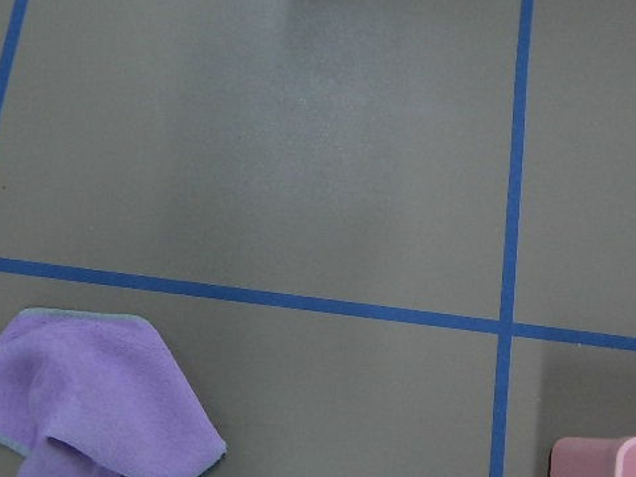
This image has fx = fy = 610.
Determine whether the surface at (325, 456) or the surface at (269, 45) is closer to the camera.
surface at (325, 456)
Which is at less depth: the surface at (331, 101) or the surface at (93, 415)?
surface at (93, 415)
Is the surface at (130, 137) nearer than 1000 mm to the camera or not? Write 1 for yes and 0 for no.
1
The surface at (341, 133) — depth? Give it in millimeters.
479
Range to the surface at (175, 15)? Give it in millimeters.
490
